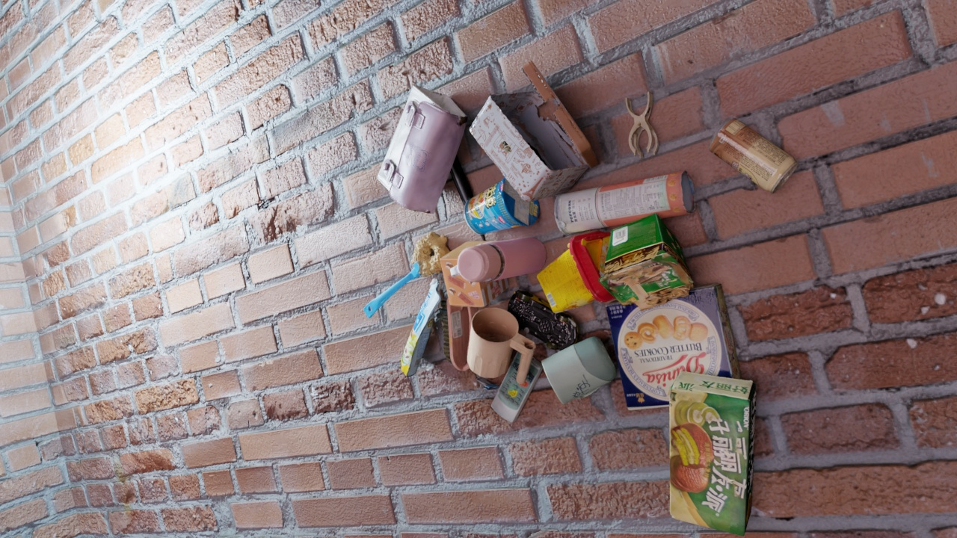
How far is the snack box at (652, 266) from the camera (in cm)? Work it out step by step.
Edges: (627, 223), (656, 305)
True size across the view: about 13.4 cm
Size in the image = sqrt((656 - 627)^2 + (305 - 223)^2) = 87 px
Focal length: about 690 px
Depth = focal length * true size / size in the image = 690 * 13.4 / 87 = 106.3 cm
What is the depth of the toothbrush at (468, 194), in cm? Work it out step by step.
Edges: (454, 161), (483, 240)
True size across the view: about 16.0 cm
Size in the image = sqrt((483 - 454)^2 + (240 - 161)^2) = 84 px
Depth = focal length * true size / size in the image = 690 * 16.0 / 84 = 131.4 cm
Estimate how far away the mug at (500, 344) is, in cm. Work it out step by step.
Edges: (491, 307), (491, 381)
True size across the view: about 13.2 cm
Size in the image = 381 - 307 = 74 px
Depth = focal length * true size / size in the image = 690 * 13.2 / 74 = 123.1 cm
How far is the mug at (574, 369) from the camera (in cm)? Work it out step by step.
Edges: (550, 385), (609, 355)
True size across the view: about 11.2 cm
Size in the image = sqrt((609 - 550)^2 + (385 - 355)^2) = 66 px
Depth = focal length * true size / size in the image = 690 * 11.2 / 66 = 117.1 cm
